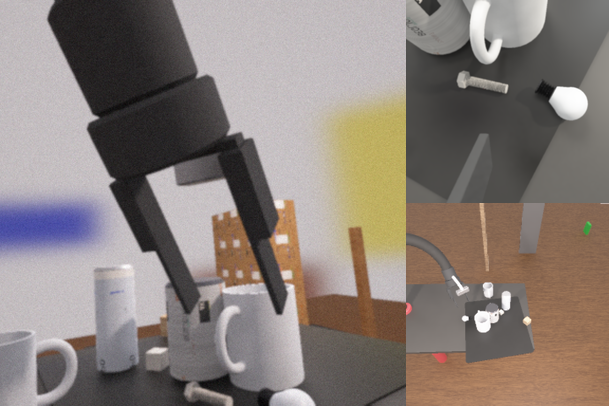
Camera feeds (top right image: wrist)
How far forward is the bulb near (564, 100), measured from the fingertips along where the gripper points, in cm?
8.1 cm

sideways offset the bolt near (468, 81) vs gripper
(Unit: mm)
Left: 82 mm

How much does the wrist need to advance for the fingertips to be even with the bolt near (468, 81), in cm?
10.7 cm

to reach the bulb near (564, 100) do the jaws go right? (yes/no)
Yes

